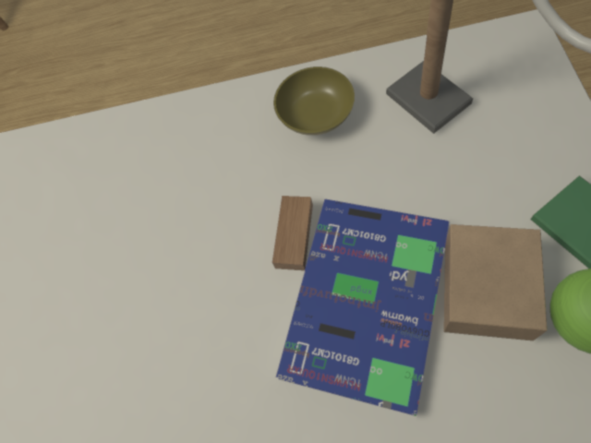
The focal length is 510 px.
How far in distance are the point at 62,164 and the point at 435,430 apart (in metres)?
0.557

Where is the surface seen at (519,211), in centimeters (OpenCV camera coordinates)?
(24.6, -1.1, 56.4)

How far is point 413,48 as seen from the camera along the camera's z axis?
0.680 metres

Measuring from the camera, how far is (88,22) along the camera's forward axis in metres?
1.709

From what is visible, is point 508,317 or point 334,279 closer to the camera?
point 508,317

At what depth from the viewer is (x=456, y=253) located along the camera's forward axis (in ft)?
1.658

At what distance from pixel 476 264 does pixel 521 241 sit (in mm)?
51

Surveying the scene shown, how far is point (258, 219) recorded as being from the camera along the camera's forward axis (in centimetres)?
60.7

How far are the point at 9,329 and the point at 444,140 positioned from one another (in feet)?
1.825

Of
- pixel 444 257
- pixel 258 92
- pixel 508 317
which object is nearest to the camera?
pixel 508 317

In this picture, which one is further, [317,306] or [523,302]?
[317,306]

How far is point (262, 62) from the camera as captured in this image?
1.528 metres

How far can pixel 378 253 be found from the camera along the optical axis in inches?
21.65

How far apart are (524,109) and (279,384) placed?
0.430 metres

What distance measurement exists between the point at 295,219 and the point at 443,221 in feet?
0.533

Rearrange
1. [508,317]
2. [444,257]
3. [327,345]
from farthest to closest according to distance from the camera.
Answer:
[444,257]
[327,345]
[508,317]

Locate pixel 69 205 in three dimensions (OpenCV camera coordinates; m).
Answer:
(-0.288, -0.021, 0.654)

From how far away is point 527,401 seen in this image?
48.5cm

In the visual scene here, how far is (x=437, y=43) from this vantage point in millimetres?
541

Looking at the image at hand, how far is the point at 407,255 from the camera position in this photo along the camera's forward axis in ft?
1.786

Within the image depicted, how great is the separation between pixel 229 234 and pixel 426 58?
0.981 ft

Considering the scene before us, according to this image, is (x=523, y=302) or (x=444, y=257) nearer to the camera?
(x=523, y=302)

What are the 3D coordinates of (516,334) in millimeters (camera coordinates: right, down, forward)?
(212, 108, 491)
